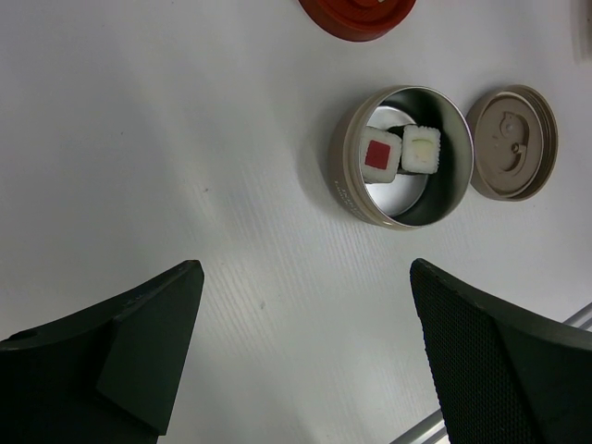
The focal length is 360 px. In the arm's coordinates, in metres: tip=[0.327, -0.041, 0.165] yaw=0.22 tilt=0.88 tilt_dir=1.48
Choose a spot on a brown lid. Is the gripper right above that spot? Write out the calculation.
Brown lid: at (511, 120)
Going straight down, the gripper lands at: (242, 239)
Gap right in the picture ~ 0.280 m
Gap up in the picture ~ 0.114 m
Picture right, in the arm's axes = (cos(yaw), sin(yaw)) = (cos(0.22), sin(0.22)) = (0.976, 0.218)
Picture up, in the arm's axes = (-sin(yaw), cos(yaw)) = (-0.218, 0.976)
Move = gap right * picture right + gap up * picture up = 0.280 * (0.976, 0.218) + 0.114 * (-0.218, 0.976) = (0.248, 0.172) m
Goal = tip + move = (0.327, -0.041) + (0.248, 0.172) = (0.575, 0.131) m
Length of the move = sqrt(0.248**2 + 0.172**2) = 0.302 m
Lined up (within 0.02 m)? 0.302 >= 0.02, so no
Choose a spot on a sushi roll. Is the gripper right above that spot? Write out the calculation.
Sushi roll: at (379, 145)
Going straight down, the gripper lands at: (242, 239)
Gap right in the picture ~ 0.106 m
Gap up in the picture ~ 0.075 m
Picture right, in the arm's axes = (cos(yaw), sin(yaw)) = (cos(0.22), sin(0.22)) = (0.976, 0.218)
Picture up, in the arm's axes = (-sin(yaw), cos(yaw)) = (-0.218, 0.976)
Move = gap right * picture right + gap up * picture up = 0.106 * (0.976, 0.218) + 0.075 * (-0.218, 0.976) = (0.087, 0.096) m
Goal = tip + move = (0.327, -0.041) + (0.087, 0.096) = (0.414, 0.055) m
Length of the move = sqrt(0.087**2 + 0.096**2) = 0.130 m
Lined up (within 0.02 m)? 0.130 >= 0.02, so no
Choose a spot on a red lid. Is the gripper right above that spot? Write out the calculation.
Red lid: at (354, 20)
Going straight down, the gripper lands at: (242, 239)
Gap right in the picture ~ 0.091 m
Gap up in the picture ~ 0.176 m
Picture right, in the arm's axes = (cos(yaw), sin(yaw)) = (cos(0.22), sin(0.22)) = (0.976, 0.218)
Picture up, in the arm's axes = (-sin(yaw), cos(yaw)) = (-0.218, 0.976)
Move = gap right * picture right + gap up * picture up = 0.091 * (0.976, 0.218) + 0.176 * (-0.218, 0.976) = (0.050, 0.192) m
Goal = tip + move = (0.327, -0.041) + (0.050, 0.192) = (0.377, 0.151) m
Length of the move = sqrt(0.050**2 + 0.192**2) = 0.198 m
Lined up (within 0.02 m)? 0.198 >= 0.02, so no
